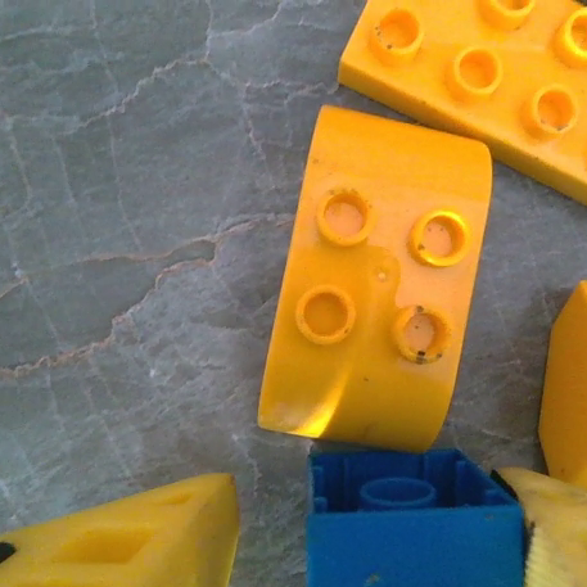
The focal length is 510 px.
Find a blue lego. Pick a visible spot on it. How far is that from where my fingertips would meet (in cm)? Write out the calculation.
Where the fingertips would meet: at (359, 496), depth ≈ 9.4 cm
Blue lego: at (415, 533), depth ≈ 7.3 cm
Ahead = object depth − fingertip depth = 7.3 − 9.4 = -2.1 cm
Right of the fingertips ≈ 0.8 cm
Down from the fingertips ≈ -0.2 cm
Distance = √(ahead² + right² + down²) = √((-2.1)² + 0.8² + (-0.2)²) = 2.3 cm
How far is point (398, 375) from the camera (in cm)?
8.3
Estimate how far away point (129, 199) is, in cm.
9.9
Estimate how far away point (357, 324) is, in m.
0.082
